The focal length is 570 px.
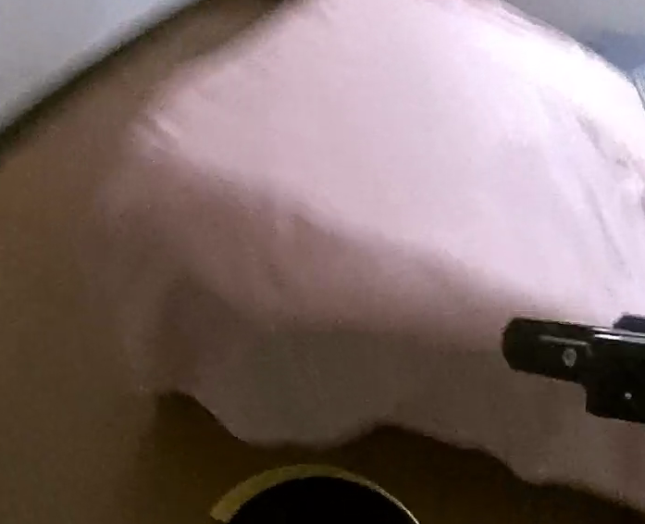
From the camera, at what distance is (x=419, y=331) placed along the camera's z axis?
0.507 metres

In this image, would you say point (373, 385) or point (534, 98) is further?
point (534, 98)

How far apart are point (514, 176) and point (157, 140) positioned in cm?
44.3

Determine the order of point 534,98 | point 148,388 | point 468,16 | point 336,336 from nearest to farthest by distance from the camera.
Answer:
point 336,336, point 148,388, point 534,98, point 468,16

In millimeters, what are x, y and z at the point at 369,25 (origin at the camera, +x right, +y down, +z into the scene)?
(99, -437, 989)

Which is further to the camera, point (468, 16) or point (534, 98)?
point (468, 16)

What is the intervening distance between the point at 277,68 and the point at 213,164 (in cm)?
25.9

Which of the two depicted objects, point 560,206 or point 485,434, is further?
point 560,206

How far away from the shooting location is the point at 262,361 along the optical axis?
0.531 m

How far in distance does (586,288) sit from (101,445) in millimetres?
630

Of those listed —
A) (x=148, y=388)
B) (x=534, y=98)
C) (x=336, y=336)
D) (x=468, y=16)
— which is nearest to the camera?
(x=336, y=336)

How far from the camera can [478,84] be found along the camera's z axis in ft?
3.072

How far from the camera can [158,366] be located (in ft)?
1.931

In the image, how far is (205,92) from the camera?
2.085 ft

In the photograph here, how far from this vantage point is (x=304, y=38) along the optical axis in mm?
844

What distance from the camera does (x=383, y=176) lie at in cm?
60.5

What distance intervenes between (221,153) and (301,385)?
0.786 ft

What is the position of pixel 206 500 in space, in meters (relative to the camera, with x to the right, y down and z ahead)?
(-0.145, 0.305, 0.678)

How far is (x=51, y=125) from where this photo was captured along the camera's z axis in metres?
1.255

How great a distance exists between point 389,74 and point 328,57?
0.303 feet

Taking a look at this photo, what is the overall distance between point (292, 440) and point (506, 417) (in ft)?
0.747

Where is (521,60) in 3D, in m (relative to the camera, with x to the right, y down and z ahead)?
(0.440, -0.452, 1.148)

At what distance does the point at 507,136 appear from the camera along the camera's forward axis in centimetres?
81.6
